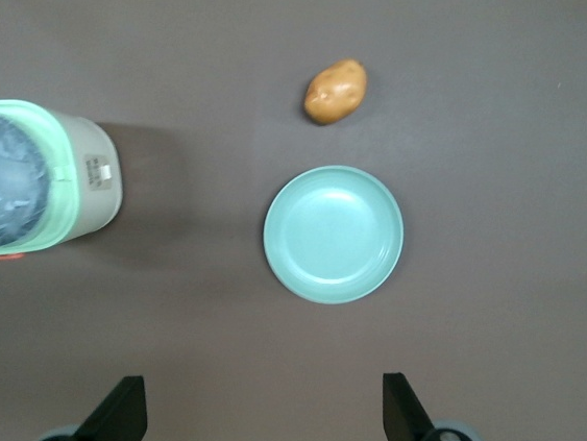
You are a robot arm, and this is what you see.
depth from camera for the point at [359, 177]
Give it in mm. Number only.
571
depth from camera for the pale green plate at [333, 235]
Give it in mm. Number only.
591
depth from camera for the point at [44, 187]
Give it in mm. Number only.
411
depth from camera for the cooker at [18, 180]
Give it in mm. Number only.
406
